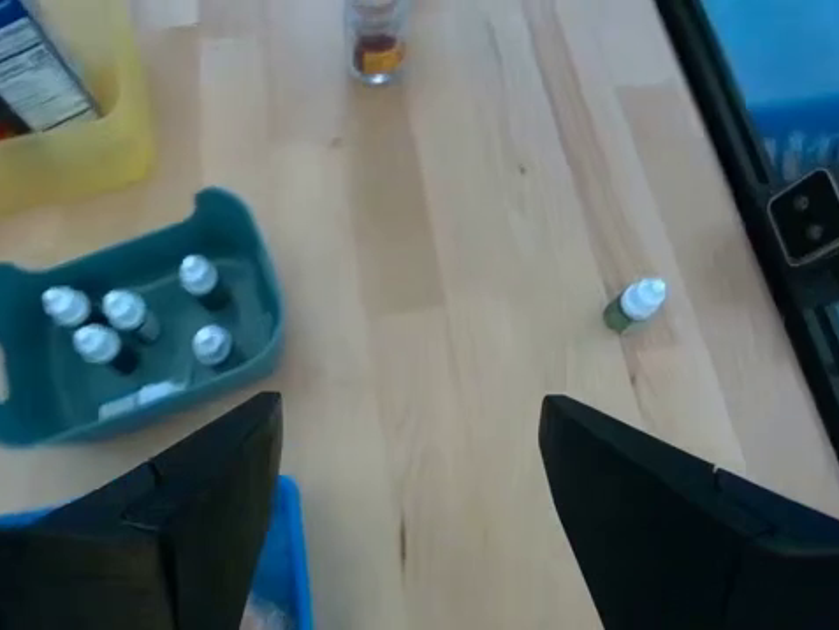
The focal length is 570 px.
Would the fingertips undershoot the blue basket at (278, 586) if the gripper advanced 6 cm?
yes
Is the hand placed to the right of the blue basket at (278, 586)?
yes
